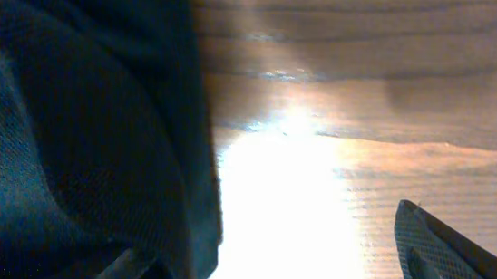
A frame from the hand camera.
How far is the black garment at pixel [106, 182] from the end of the gripper fingers in millimeters? Roughly is fine. Digits only. Answer: 54
